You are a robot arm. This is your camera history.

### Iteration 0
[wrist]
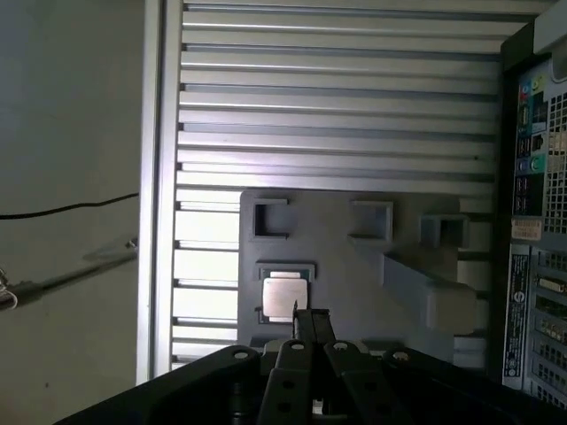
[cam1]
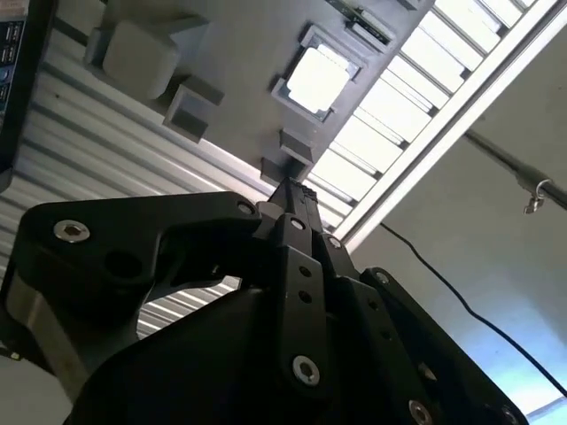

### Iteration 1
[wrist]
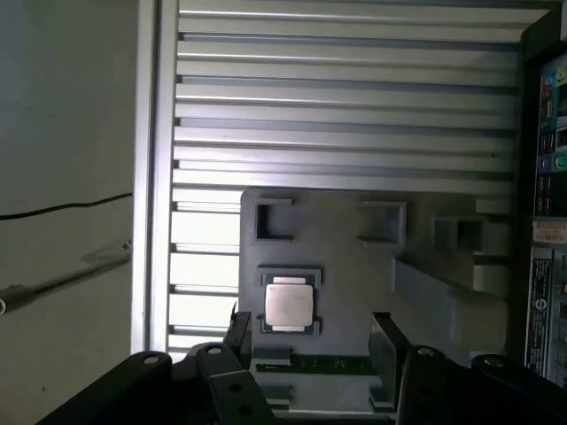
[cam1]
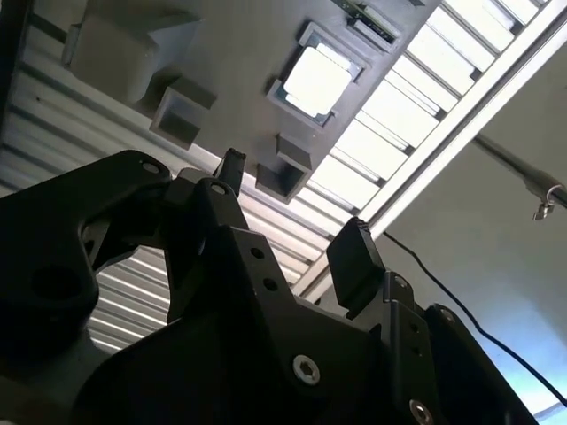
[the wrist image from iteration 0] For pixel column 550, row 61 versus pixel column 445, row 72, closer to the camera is pixel column 550, row 61.
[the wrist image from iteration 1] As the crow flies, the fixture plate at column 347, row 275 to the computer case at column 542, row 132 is 0.208 meters.
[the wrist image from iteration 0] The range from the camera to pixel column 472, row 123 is 0.347 meters.
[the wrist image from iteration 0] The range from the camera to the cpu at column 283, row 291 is 0.335 meters.
